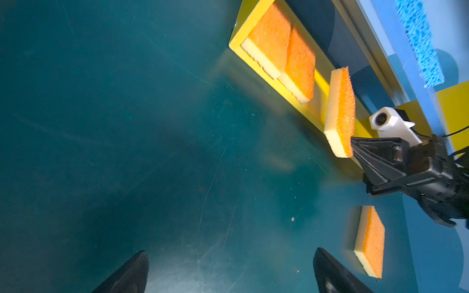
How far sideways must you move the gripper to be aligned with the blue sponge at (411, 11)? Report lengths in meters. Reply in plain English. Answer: Just about 0.177 metres to the right.
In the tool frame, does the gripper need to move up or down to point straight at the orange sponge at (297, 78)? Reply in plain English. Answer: It's up.
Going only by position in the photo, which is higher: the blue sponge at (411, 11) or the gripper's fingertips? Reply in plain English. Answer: In the photo, the blue sponge at (411, 11) appears higher than the gripper's fingertips.
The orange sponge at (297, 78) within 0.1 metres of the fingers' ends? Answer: no
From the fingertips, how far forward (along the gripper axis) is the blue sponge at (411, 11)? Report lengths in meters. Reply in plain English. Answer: 0.139 metres more.
